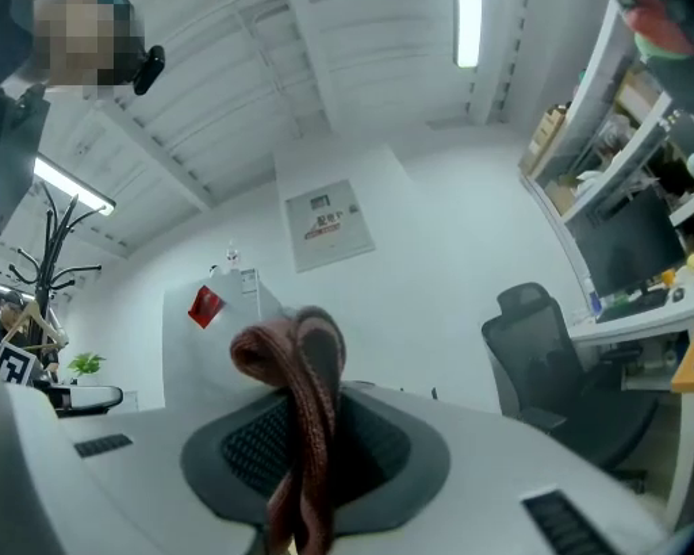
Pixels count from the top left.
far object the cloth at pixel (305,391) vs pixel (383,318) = pixel (383,318)
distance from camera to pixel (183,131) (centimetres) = 112.9
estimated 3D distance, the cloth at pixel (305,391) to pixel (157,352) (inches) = 85.7
